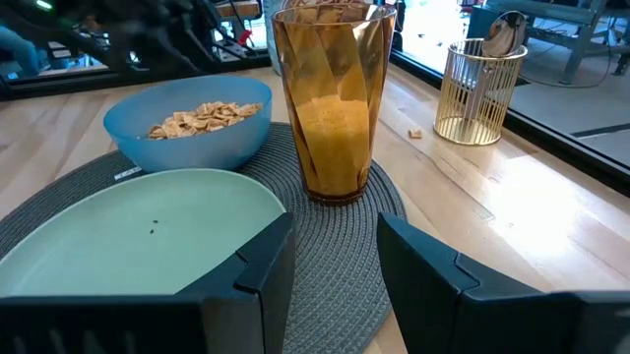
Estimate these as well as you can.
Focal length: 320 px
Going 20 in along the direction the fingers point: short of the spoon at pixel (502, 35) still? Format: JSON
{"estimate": false}
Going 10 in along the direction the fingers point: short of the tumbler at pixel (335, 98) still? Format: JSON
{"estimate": false}
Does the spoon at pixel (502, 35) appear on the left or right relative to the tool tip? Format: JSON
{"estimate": "right"}
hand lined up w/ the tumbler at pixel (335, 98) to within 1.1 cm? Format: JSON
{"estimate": false}
